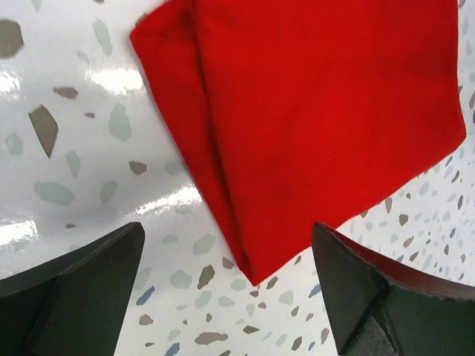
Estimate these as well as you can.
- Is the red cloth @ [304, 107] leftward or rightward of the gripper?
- Right!
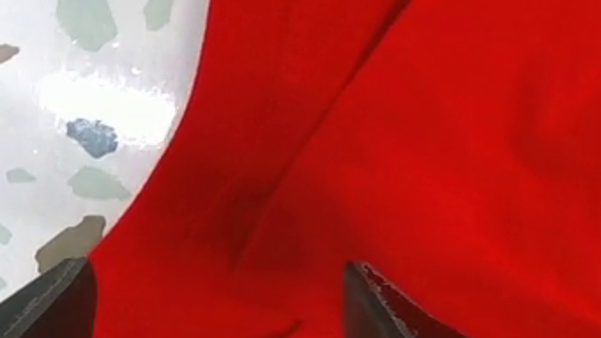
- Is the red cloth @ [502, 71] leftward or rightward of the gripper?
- Right!
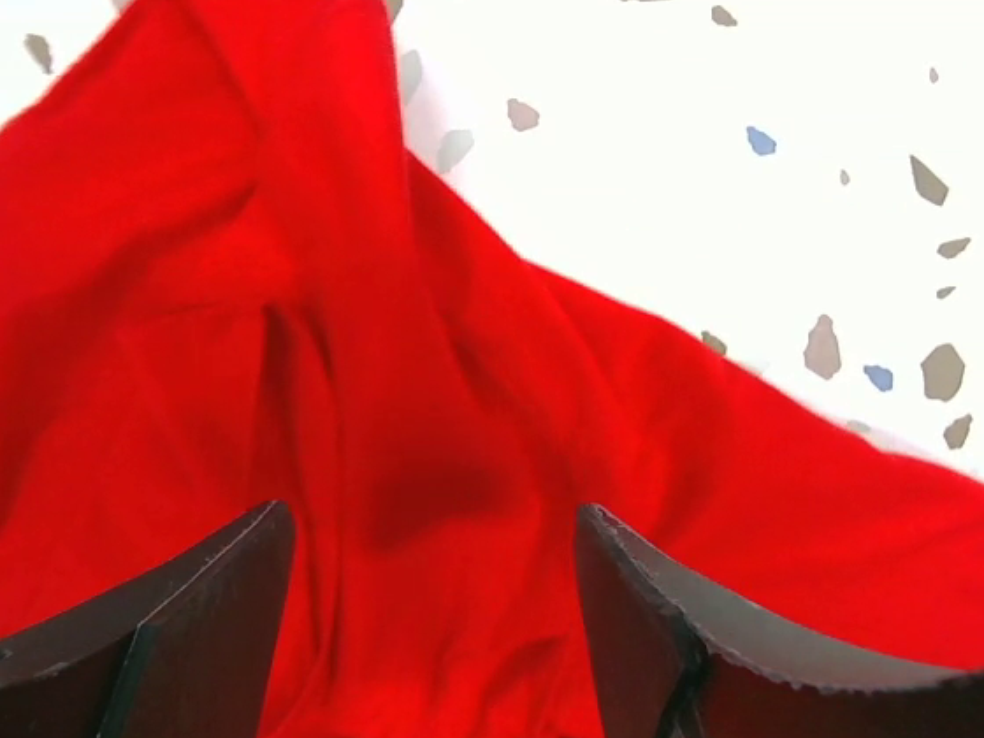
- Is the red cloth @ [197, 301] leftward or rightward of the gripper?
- Left!
